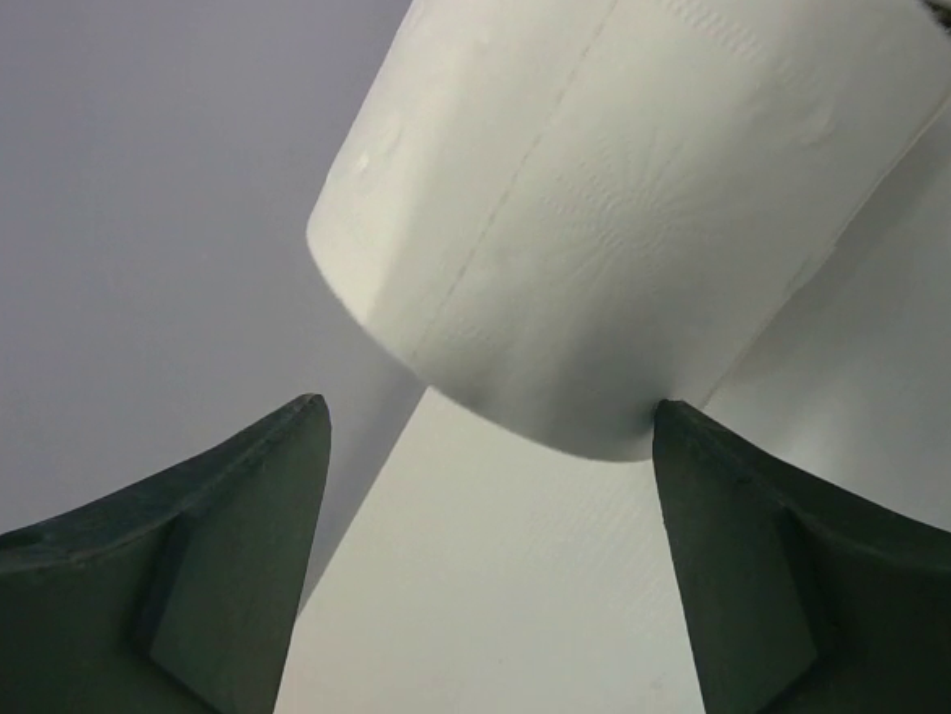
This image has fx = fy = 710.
Along the gripper's pointing direction, the plain white paper towel roll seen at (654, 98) lies ahead of the fingertips by 0.7 inches.
Laterally, the plain white paper towel roll lies away from the gripper tips by 1.1 inches to the right.
